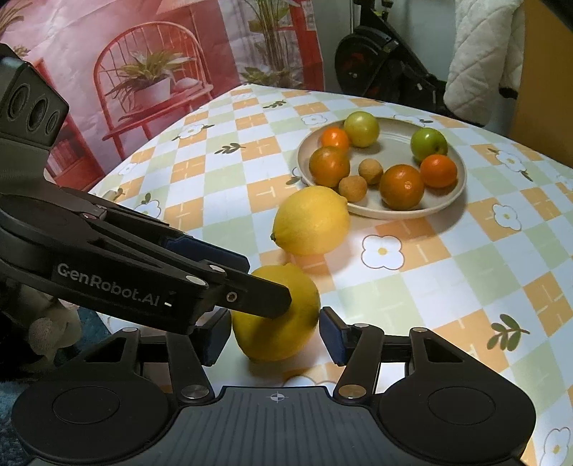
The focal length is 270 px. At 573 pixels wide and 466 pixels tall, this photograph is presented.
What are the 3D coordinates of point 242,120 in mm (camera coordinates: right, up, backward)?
(-61, 240, -452)

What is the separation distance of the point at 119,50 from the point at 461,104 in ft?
3.68

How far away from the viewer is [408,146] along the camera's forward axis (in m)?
0.30

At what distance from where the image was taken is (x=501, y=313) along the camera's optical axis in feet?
0.52

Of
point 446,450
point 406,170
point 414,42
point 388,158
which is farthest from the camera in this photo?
point 414,42

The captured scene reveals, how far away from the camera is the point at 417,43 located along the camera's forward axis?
0.92 m

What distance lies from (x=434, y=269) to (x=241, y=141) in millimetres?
335

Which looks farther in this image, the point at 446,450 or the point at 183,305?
the point at 183,305

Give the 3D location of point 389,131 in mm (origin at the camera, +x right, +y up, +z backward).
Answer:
(158, 165, -319)

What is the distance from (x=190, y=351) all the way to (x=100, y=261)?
0.04 meters

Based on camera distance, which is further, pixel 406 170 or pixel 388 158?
pixel 388 158

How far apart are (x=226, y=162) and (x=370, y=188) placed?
8.10 inches

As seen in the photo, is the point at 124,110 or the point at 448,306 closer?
the point at 448,306

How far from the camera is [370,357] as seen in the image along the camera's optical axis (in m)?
0.07

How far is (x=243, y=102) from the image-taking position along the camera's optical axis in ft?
1.71

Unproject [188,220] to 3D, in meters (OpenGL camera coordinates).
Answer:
(-0.101, 0.035, -0.301)

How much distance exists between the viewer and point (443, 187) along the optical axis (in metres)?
0.24

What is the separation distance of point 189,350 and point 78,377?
0.126 ft

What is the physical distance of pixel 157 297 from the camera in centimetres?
7.9

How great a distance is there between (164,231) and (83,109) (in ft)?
3.14

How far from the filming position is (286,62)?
926 millimetres

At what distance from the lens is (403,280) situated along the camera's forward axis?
0.661 feet

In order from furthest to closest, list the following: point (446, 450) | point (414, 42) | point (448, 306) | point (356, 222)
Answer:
1. point (414, 42)
2. point (356, 222)
3. point (448, 306)
4. point (446, 450)
